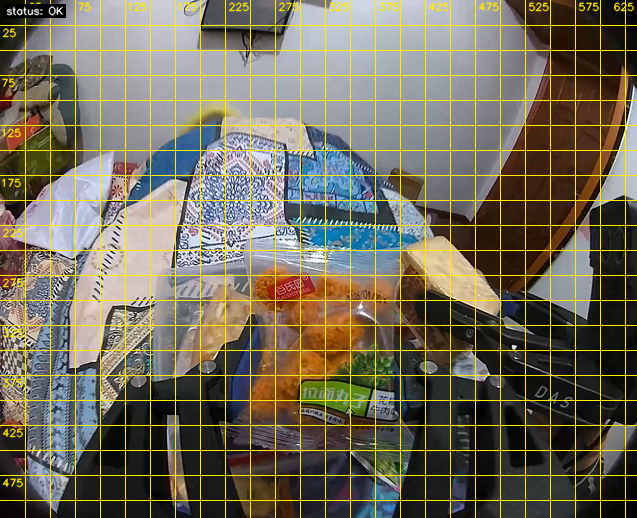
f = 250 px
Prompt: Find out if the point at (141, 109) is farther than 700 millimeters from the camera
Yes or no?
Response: Yes.

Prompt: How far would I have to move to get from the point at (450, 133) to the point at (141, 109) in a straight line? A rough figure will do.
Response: 1894 millimeters.

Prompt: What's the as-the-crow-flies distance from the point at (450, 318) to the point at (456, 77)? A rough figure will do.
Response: 1678 millimeters.

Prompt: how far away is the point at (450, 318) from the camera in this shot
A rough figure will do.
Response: 109 millimeters.

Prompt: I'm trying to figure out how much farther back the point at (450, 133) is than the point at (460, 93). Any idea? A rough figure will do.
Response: 226 millimeters.

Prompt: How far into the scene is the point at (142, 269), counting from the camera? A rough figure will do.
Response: 250 millimeters.

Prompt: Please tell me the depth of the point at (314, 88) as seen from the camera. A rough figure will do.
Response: 1037 millimeters.

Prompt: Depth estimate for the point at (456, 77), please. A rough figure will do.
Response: 1035 millimeters.

